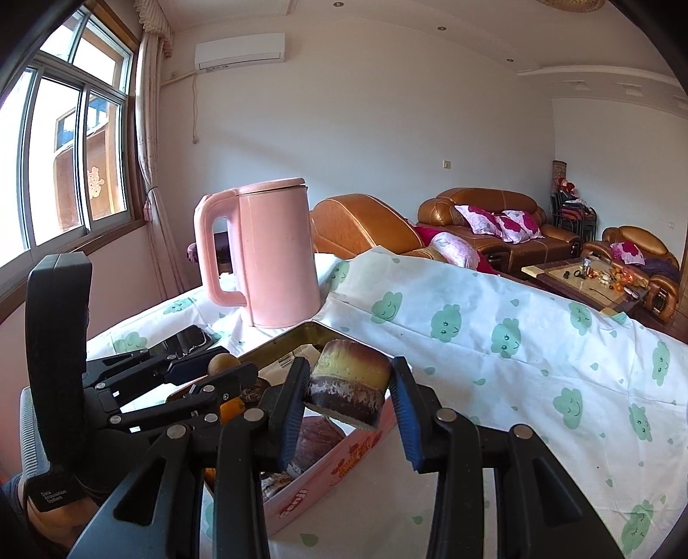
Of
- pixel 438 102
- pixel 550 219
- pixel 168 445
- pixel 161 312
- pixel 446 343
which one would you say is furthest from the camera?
pixel 550 219

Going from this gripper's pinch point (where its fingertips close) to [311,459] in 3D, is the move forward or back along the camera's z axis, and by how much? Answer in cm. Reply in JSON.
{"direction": "forward", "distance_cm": 2.7}

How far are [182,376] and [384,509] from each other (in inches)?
6.98

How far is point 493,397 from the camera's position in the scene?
0.234 meters

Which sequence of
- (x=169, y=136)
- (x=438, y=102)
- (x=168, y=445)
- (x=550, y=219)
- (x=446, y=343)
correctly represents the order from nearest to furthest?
1. (x=168, y=445)
2. (x=446, y=343)
3. (x=169, y=136)
4. (x=438, y=102)
5. (x=550, y=219)

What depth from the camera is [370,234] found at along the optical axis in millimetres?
1215

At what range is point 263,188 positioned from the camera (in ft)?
1.020

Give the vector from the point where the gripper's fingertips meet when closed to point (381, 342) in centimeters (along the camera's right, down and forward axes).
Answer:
(4.3, 2.4, 21.0)

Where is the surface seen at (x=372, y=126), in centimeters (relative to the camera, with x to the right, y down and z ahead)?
(24.1, -162.6, 214.3)

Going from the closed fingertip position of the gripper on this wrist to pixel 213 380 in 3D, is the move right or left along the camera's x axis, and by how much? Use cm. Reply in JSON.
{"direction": "left", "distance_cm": 8.3}

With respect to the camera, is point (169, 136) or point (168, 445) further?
point (169, 136)

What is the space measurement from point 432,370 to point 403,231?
41.06 inches

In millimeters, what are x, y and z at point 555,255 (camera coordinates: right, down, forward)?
(2278, -444, 2208)

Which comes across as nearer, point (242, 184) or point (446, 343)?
point (446, 343)

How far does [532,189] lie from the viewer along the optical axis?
2937 millimetres

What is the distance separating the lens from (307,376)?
10.9 centimetres

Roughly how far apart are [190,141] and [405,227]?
197.8 centimetres

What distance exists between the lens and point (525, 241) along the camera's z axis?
2.205m

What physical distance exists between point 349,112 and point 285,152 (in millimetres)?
721

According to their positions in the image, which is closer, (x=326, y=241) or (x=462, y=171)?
(x=326, y=241)

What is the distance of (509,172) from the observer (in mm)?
2746

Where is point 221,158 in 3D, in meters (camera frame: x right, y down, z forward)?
(-1.086, -1.185, 1.870)

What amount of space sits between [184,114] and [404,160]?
7.122 ft

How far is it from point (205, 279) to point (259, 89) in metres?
2.350

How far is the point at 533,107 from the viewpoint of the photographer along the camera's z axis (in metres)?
2.453

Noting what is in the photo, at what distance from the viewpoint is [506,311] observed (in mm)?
323

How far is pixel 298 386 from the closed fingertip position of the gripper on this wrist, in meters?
0.039
